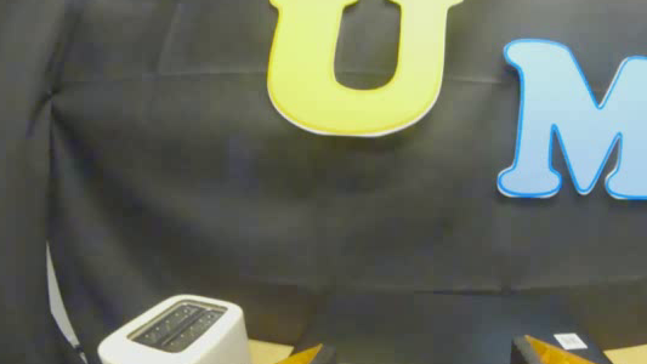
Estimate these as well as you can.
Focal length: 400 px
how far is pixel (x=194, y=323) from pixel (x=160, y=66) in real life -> 0.53 m
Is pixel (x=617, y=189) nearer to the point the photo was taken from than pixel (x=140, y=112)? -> Yes
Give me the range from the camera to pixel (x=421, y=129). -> 0.60 m
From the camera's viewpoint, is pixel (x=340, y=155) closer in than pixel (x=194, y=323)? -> No
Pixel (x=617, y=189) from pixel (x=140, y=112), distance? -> 0.90 m
